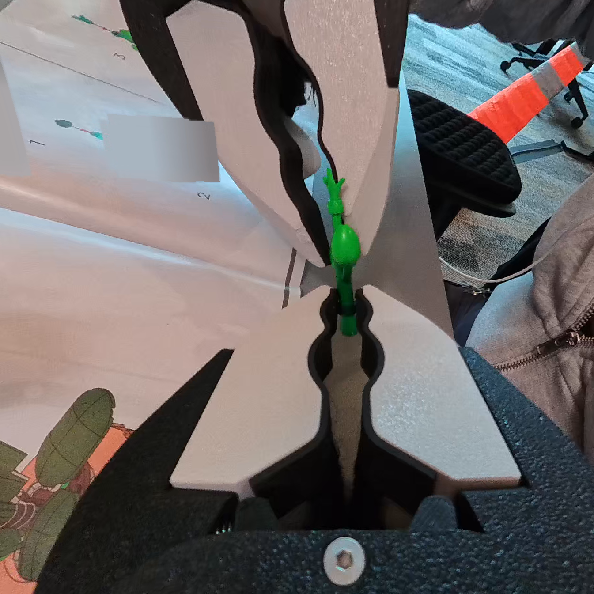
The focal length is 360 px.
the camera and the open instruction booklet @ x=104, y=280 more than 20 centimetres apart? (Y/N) N
